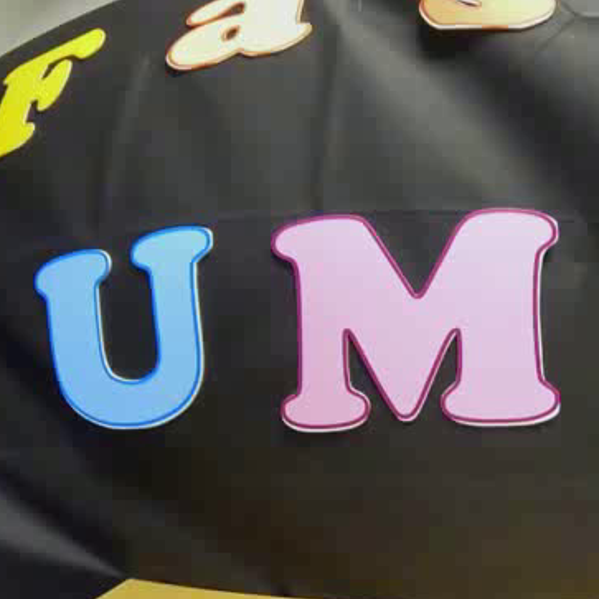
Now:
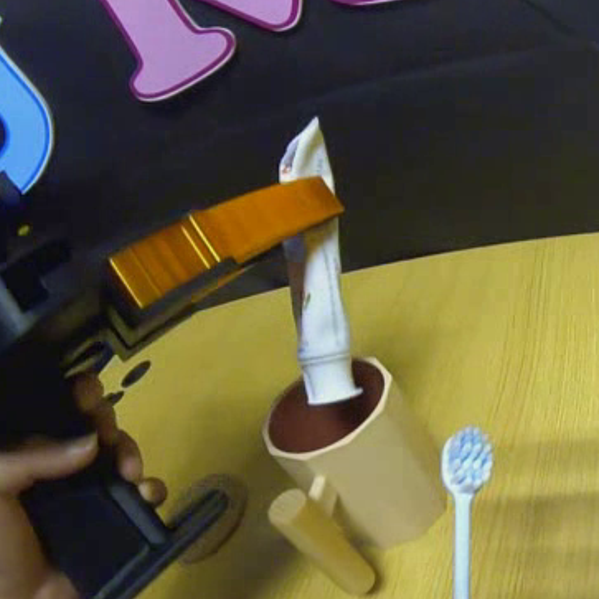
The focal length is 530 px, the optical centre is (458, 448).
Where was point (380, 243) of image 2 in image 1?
hidden
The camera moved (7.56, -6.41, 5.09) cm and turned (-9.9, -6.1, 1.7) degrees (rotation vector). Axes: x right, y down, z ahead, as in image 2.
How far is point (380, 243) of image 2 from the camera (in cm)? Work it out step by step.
In image 1: hidden, so can't triangulate
Depth: about 54.8 cm
